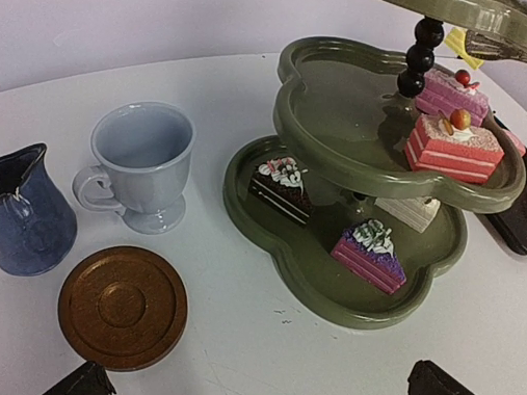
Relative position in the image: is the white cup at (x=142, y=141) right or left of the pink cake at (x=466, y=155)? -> left
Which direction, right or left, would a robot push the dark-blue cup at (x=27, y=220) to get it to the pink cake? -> right
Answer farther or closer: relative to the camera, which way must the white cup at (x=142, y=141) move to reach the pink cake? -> closer
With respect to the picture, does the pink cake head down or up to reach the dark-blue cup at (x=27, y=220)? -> down
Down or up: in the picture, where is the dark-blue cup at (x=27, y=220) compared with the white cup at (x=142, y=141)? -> down
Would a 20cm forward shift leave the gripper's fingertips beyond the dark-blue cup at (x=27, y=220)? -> yes
